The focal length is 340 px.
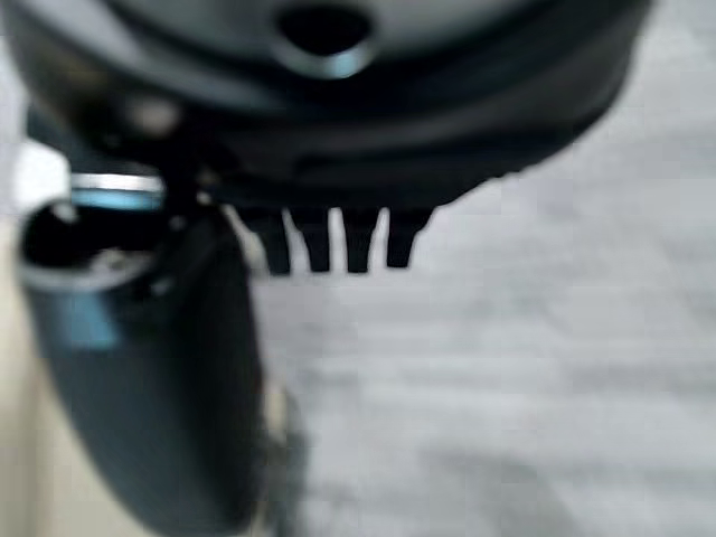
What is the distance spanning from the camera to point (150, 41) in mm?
40

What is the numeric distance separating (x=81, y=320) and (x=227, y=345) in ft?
0.074

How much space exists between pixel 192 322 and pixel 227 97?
35 mm

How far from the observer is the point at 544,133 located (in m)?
0.055

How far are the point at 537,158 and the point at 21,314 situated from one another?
0.311 metres

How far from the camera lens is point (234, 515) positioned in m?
0.090

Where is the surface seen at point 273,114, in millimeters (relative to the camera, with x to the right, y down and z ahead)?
(-11, -23, 46)

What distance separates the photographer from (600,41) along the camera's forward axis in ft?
0.148

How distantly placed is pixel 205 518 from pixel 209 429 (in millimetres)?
30

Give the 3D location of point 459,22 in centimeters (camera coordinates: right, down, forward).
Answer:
(1.3, -3.2, 4.2)

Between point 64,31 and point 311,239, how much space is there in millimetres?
79

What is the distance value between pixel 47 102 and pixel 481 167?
6.7 cm

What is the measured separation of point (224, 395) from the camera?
6.5 cm

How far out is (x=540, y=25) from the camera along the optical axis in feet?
0.137

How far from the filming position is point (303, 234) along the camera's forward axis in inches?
4.33

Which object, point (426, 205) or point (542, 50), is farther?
point (426, 205)

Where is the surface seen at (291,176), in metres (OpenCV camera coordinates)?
(-0.012, -0.019, 0.060)

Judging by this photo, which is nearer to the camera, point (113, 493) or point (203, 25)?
point (203, 25)

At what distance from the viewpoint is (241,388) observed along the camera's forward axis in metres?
0.069

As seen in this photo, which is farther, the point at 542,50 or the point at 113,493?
the point at 113,493

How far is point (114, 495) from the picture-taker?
7.6 centimetres
